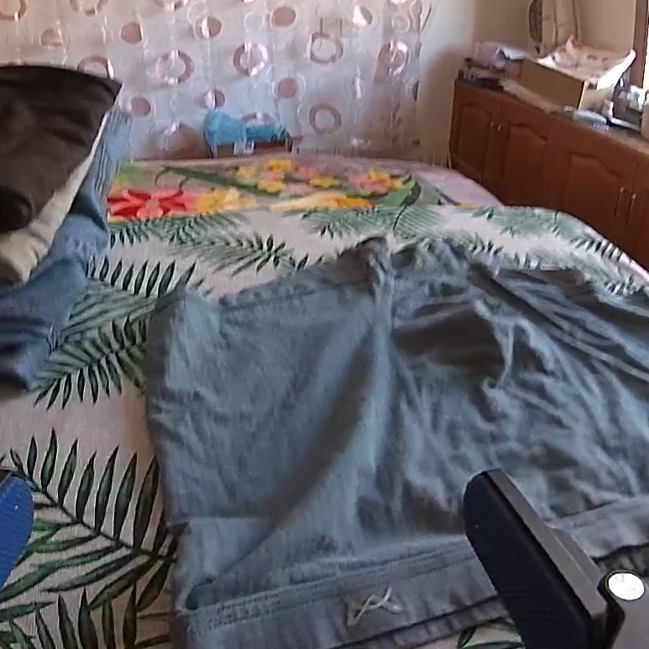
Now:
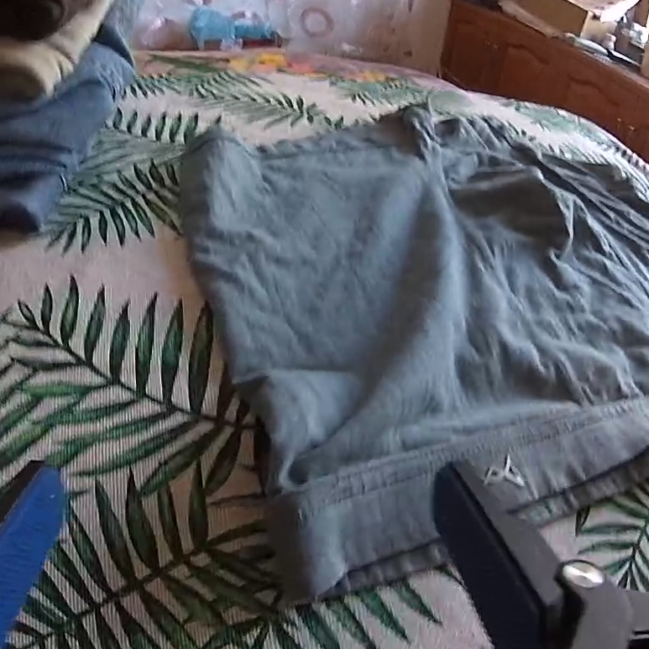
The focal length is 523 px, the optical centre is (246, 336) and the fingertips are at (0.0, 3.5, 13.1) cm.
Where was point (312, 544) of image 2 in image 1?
out of view
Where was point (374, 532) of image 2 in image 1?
[257, 647]
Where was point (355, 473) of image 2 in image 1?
[240, 603]
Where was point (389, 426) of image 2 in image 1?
[276, 566]
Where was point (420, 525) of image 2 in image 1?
[298, 642]
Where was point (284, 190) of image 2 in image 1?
[237, 343]
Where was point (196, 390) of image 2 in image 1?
[138, 530]
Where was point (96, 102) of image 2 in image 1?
[70, 278]
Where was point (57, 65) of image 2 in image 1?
[32, 252]
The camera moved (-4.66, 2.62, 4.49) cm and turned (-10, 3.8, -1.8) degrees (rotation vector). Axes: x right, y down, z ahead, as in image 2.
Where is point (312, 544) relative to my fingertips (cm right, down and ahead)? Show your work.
Same point in image 1: out of view, so can't triangulate
Estimated depth ≈ 12.4 cm
Right of the camera ≈ 1.7 cm
Down from the camera ≈ 5.2 cm
Offset = (right, down, depth) - fingertips = (1.7, 5.2, 12.4) - (0.0, 3.5, 13.1) = (1.7, 1.7, -0.7) cm
Between the fingers? maybe
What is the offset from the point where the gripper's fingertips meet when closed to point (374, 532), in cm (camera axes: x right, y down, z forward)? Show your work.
Same point in image 1: (257, 647)
Lens distortion: noticeable, but triangulation still works here
Without the rotation = (257, 647) rotated by (10, -3.8, 1.8) degrees = (215, 534)
Shift in x = 215 - 374 = -159 px
Pixels from centre = 215 - 246 = -31 px
Depth = (focal length × move right - pixels from centre × move ahead) / shift = (523 × (-4.66) - (-31) × 4.49) / (-159) = (-2437.18 - (-139.19)) / (-159) = -2297.99 / (-159) = 14.5 cm
Right of the camera ≈ 3.8 cm
Down from the camera ≈ 5.8 cm
Offset = (right, down, depth) - fingertips = (3.8, 5.8, 14.5) - (0.0, 3.5, 13.1) = (3.8, 2.3, 1.4) cm
Between the fingers? no
